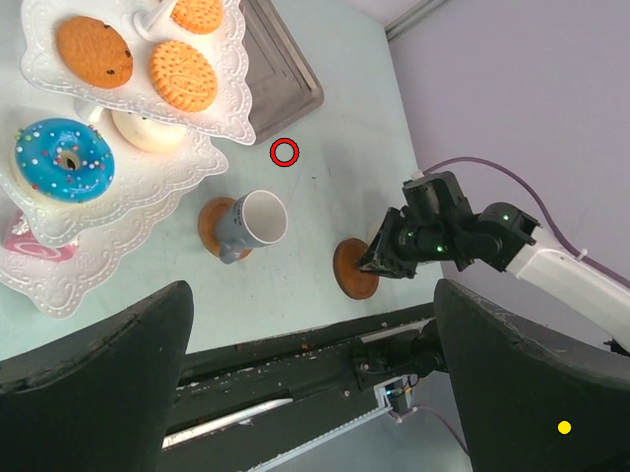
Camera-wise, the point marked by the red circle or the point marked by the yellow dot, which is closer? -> Between the point marked by the red circle and the point marked by the yellow dot, the one that comes first in depth is the point marked by the yellow dot.
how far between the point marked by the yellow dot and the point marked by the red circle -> A straight line from the point marked by the yellow dot to the point marked by the red circle would be 66.9 centimetres long.
